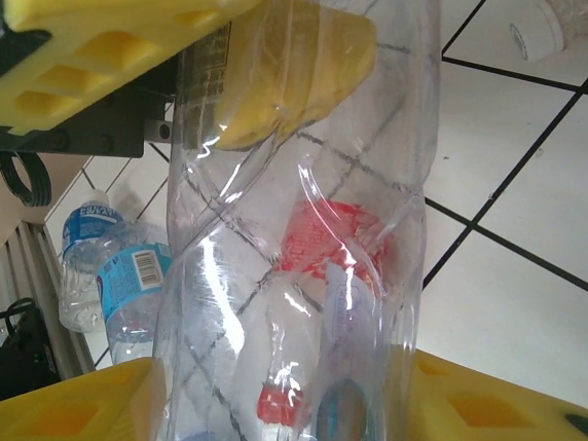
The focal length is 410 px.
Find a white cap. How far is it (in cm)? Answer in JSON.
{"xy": [537, 31], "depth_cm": 22.1}
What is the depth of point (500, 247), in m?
0.227
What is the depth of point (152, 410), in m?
0.083
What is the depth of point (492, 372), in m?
0.206
